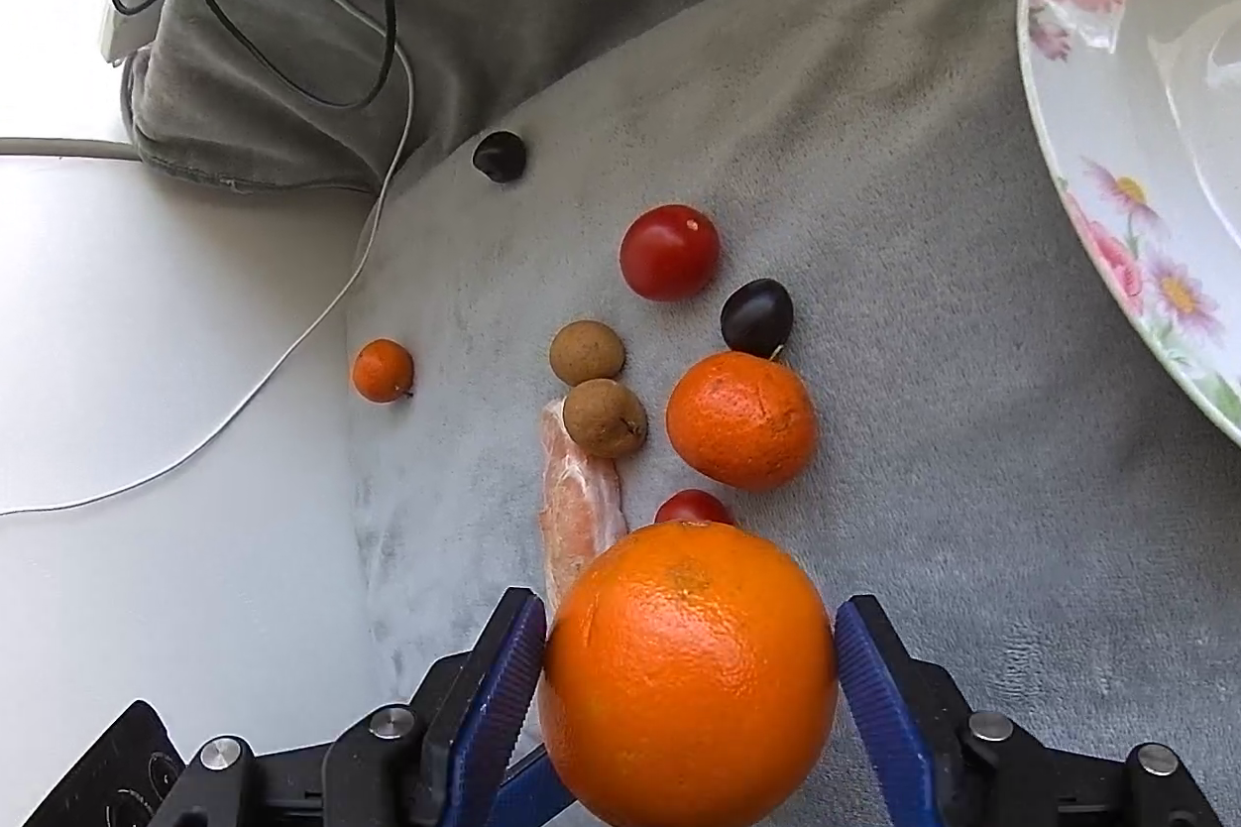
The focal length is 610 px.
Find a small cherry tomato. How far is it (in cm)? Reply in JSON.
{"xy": [671, 246], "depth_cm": 17.9}
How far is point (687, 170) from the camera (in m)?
0.20
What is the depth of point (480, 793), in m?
0.07
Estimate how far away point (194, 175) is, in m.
0.28
